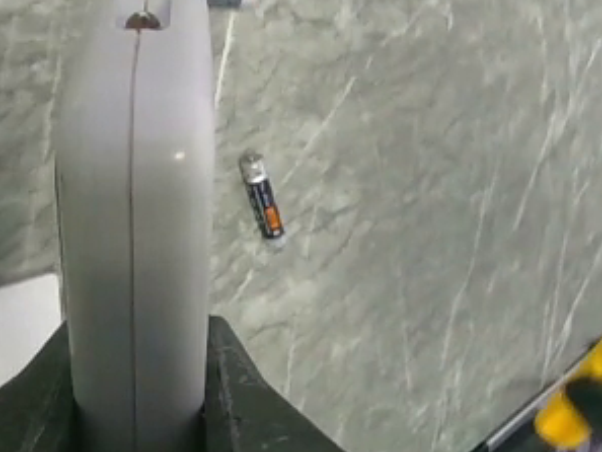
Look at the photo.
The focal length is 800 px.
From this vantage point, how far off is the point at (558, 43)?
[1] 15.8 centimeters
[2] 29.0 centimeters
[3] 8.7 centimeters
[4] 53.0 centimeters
4
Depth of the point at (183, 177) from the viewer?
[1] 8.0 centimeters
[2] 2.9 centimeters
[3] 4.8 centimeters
1
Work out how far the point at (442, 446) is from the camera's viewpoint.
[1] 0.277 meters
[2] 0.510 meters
2
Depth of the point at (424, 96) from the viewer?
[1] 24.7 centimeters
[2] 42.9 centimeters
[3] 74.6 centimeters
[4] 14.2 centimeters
2
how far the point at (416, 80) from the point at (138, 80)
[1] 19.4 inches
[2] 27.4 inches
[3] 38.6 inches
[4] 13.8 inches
4
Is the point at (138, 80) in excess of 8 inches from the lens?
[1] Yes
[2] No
2
